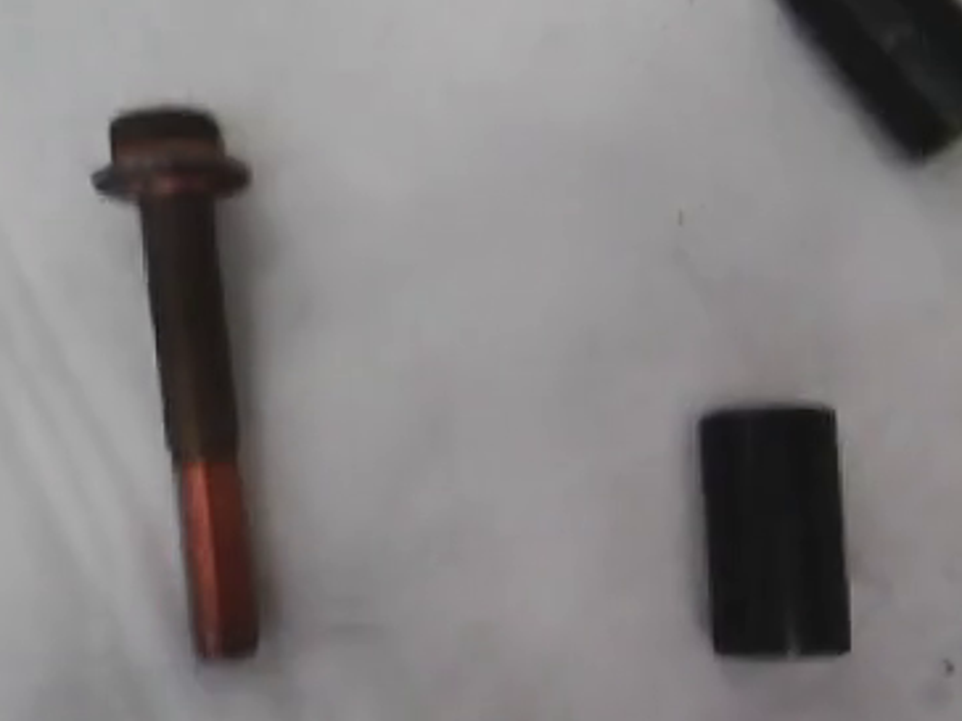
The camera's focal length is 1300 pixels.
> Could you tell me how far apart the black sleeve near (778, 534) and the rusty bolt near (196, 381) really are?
78 millimetres
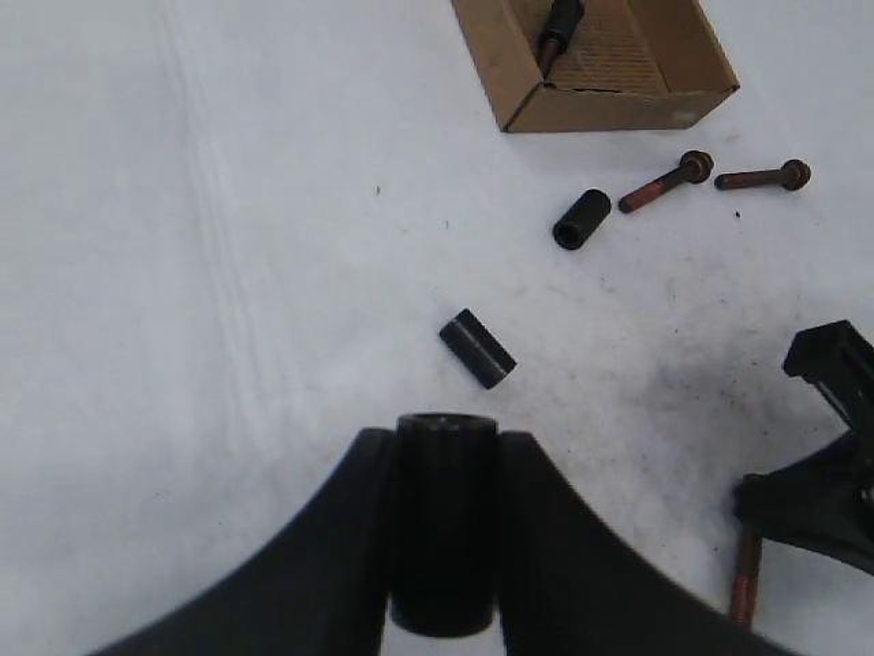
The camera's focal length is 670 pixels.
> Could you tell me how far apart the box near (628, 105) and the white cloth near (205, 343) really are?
264 millimetres
